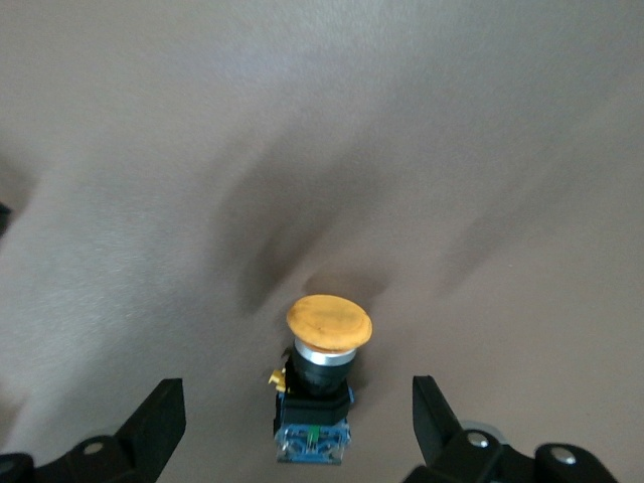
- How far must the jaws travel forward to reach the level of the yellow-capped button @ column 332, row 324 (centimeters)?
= 0.8
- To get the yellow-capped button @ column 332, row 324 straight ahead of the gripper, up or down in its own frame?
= up
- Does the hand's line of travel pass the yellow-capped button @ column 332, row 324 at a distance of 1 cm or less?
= No
